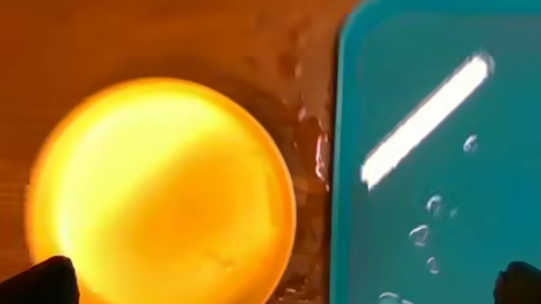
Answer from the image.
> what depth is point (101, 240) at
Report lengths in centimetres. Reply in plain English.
Around 33.4 cm.
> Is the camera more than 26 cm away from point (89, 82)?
yep
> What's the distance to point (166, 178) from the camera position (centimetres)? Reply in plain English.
The depth is 33.0 cm.
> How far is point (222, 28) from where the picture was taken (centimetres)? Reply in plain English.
33.1 cm or so.
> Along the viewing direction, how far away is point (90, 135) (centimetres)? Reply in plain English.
The camera is 32.5 cm from point (90, 135).
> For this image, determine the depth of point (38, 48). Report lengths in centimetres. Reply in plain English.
The depth is 34.9 cm.
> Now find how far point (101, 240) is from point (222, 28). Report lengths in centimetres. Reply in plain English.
It's about 18.4 cm.
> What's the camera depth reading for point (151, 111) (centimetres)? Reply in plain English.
I'd estimate 32.4 cm.
